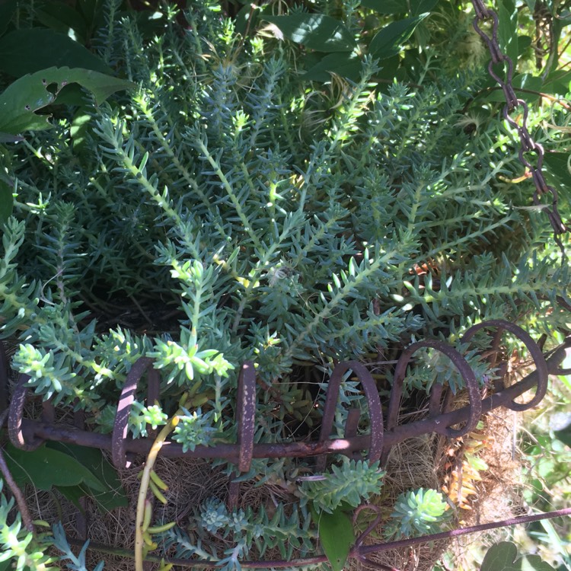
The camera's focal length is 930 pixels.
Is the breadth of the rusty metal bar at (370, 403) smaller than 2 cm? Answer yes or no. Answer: no
